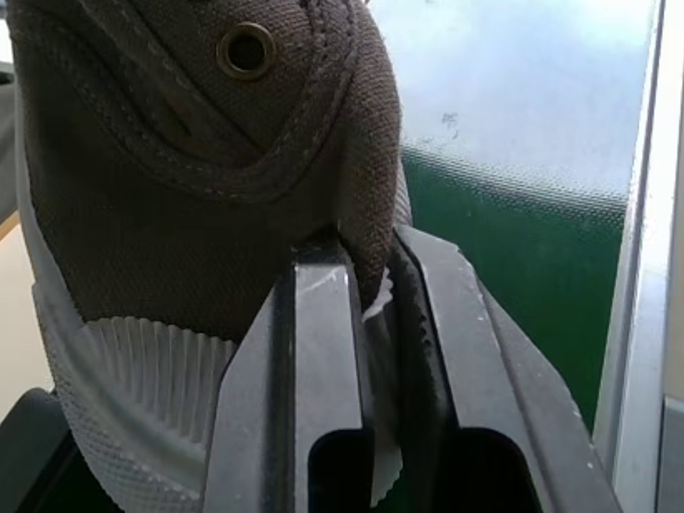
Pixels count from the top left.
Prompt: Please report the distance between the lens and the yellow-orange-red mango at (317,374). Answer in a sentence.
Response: This image doesn't seem to have a yellow-orange-red mango in it.

Prompt: Where in the image do you see a grey-brown shoe, and how far from the camera (in meters)?
Response: (177,99), 0.092 m

